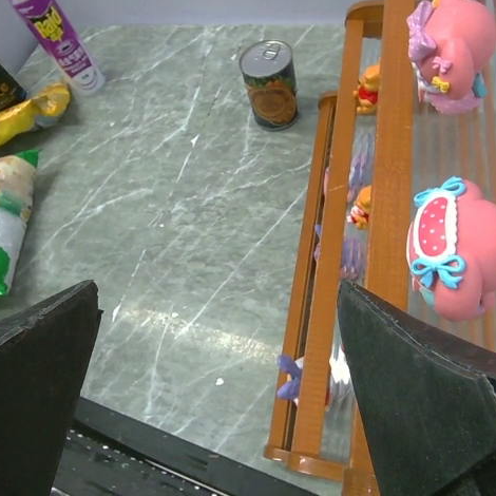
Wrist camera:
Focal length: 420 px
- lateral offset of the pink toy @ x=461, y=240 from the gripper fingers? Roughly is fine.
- 9 cm right
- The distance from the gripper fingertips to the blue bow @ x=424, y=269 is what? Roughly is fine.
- about 8 cm
